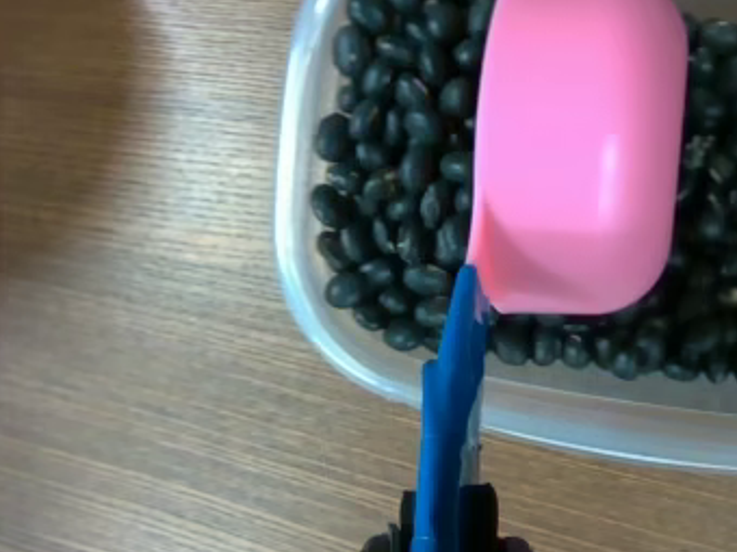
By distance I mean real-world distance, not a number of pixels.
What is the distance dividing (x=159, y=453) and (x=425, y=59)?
0.603 feet

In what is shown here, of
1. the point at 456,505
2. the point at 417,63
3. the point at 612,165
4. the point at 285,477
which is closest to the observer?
the point at 456,505

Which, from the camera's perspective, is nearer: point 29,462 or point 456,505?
point 456,505

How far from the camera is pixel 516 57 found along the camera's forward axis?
0.13m

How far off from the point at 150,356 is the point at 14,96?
0.12 metres

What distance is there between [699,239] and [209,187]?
0.17 meters

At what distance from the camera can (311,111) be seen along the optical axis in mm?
167

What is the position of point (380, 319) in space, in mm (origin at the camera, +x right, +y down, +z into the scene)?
(3, 11, 169)

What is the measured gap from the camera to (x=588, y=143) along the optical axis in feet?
0.41

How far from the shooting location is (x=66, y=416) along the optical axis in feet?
0.94

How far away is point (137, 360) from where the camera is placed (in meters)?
0.27

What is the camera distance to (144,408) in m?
0.27

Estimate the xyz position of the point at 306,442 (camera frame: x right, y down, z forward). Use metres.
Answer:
(-0.021, 0.059, 0.249)

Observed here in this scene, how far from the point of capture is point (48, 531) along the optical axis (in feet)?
0.96

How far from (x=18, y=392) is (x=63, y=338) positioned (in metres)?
0.03

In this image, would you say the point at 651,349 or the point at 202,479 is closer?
the point at 651,349

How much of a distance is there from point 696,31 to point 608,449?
0.357 ft

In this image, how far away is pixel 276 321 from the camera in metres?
0.25

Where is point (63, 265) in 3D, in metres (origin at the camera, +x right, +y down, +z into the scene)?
(-0.116, -0.004, 0.285)

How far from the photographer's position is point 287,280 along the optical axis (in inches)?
6.62

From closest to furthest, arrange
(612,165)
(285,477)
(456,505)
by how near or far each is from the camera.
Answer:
1. (456,505)
2. (612,165)
3. (285,477)

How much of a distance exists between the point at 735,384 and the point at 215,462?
0.596 feet

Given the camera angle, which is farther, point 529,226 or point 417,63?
point 417,63
